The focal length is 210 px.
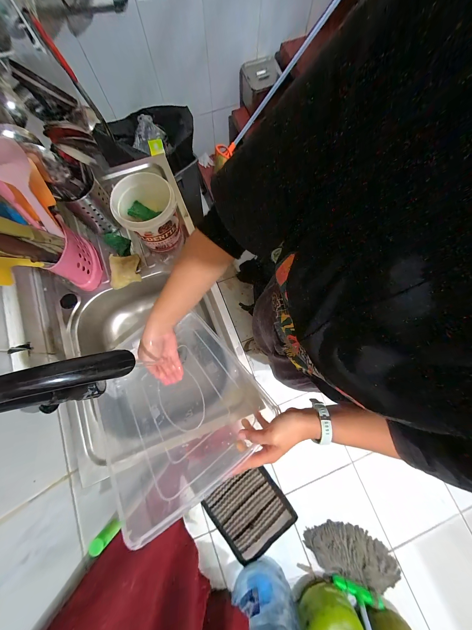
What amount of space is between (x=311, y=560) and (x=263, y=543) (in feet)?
0.828

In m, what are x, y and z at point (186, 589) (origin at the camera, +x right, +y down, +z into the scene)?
(-0.168, 0.939, 0.708)

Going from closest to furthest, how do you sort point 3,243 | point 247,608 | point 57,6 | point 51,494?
point 3,243, point 51,494, point 57,6, point 247,608

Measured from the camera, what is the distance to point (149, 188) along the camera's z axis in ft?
1.542

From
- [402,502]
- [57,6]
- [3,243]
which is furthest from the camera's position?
[402,502]

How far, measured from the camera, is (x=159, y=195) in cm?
49.3

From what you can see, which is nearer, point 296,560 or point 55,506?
point 55,506

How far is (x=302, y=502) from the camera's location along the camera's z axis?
1052mm

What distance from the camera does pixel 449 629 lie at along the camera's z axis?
971 millimetres

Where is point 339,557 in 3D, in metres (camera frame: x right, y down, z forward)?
(0.488, 1.139, 0.971)

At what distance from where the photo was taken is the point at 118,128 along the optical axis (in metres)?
0.870

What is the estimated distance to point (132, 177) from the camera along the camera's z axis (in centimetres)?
43.5

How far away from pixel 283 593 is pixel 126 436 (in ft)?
3.822

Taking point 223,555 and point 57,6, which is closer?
point 57,6

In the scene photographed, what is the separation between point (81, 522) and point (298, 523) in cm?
106.9

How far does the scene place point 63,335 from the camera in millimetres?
474

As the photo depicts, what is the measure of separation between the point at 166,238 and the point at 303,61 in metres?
1.030

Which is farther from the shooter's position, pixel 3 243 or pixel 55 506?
pixel 55 506

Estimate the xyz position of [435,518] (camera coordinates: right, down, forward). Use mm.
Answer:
(1029, 1049, 1067)

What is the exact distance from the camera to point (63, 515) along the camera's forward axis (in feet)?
1.223

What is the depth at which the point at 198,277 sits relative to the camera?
0.331 metres

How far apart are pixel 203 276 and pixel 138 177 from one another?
0.967 ft

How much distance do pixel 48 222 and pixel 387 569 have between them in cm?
180.5
